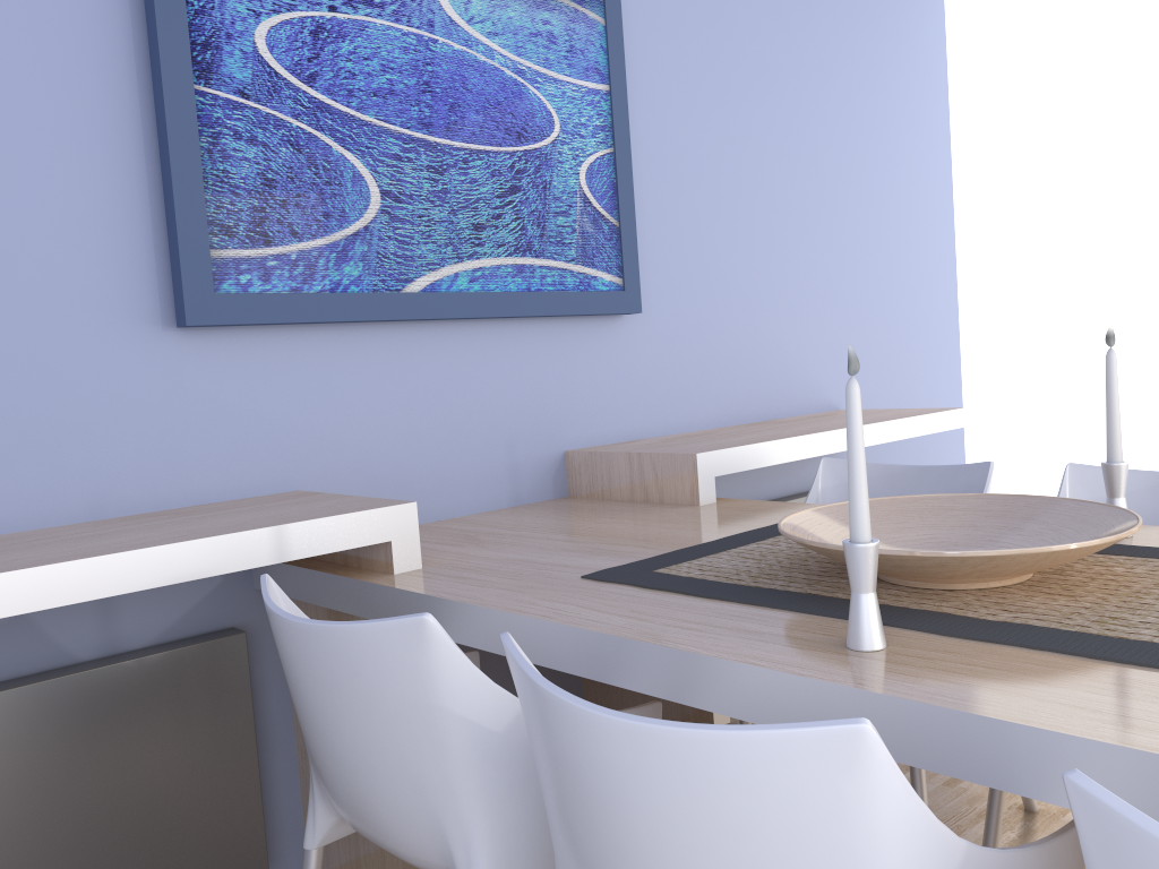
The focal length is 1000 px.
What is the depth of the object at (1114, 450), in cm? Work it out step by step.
Edge pixels: (1106, 332), (1124, 509)
True size ~ 29.2 cm
Size in pixels = sqrt((1124 - 1106)**2 + (509 - 332)**2) = 178 px
Depth = focal length * true size / size in pixels = 1000 * 29.2 / 178 = 164.0 cm
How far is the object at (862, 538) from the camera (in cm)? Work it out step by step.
Edge pixels: (854, 350), (860, 651)
True size ~ 34.3 cm
Size in pixels = sqrt((860 - 854)**2 + (651 - 350)**2) = 301 px
Depth = focal length * true size / size in pixels = 1000 * 34.3 / 301 = 114.0 cm
